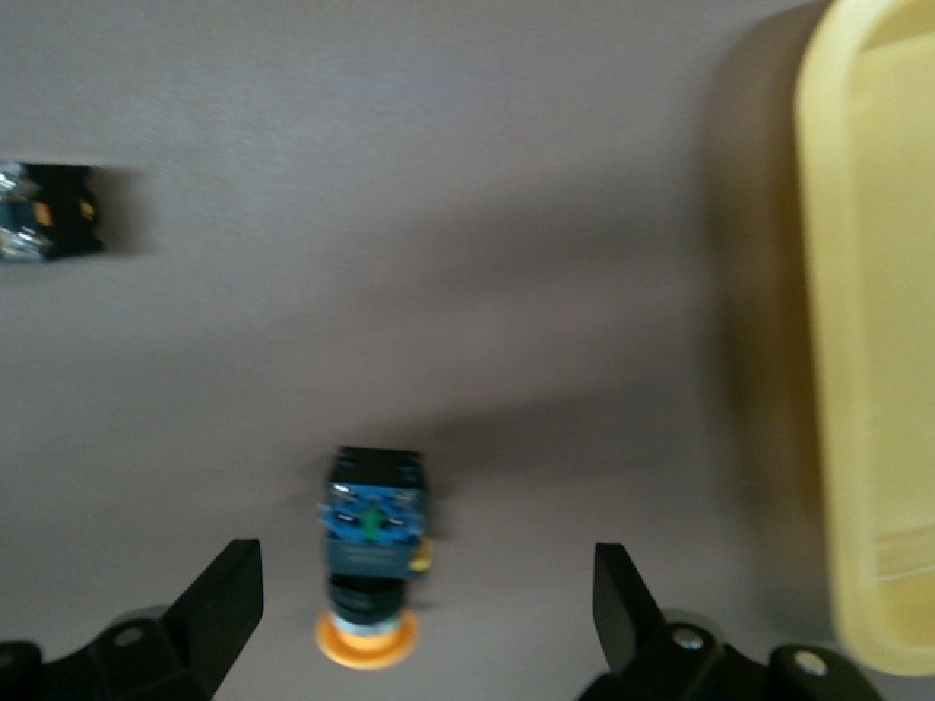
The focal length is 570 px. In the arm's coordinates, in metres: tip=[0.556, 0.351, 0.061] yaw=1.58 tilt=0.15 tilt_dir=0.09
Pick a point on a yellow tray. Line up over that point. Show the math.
Yellow tray: pixel (865, 110)
Where the gripper would land: (440, 456)
Gap right in the image ≈ 0.148 m
Gap up in the image ≈ 0.129 m
Image right, in the arm's axes = (cos(yaw), sin(yaw)) = (cos(1.58), sin(1.58)) = (-0.009, 1.000)
Image up, in the arm's axes = (-sin(yaw), cos(yaw)) = (-1.000, -0.009)
Move = gap right × image right + gap up × image up = 0.148 × (-0.009, 1.000) + 0.129 × (-1.000, -0.009) = (-0.130, 0.147) m
Target = tip + move = (0.556, 0.351) + (-0.130, 0.147) = (0.426, 0.498) m
Length of the move = √((-0.130)² + 0.147²) = 0.196 m
Lined up before moving (within 0.02 m)? 0.196 ≥ 0.02, so no
